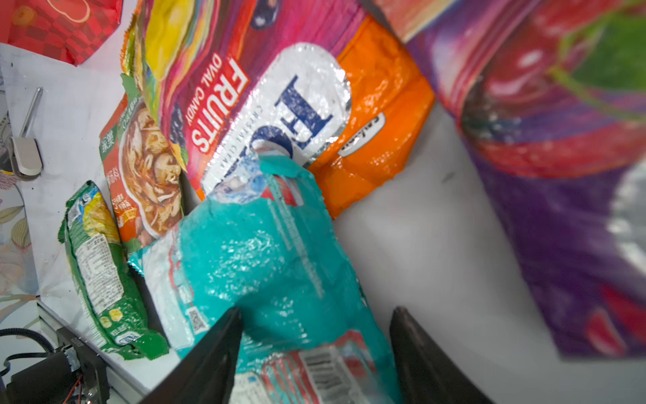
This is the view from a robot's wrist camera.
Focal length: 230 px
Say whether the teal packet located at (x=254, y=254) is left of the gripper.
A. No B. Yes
B
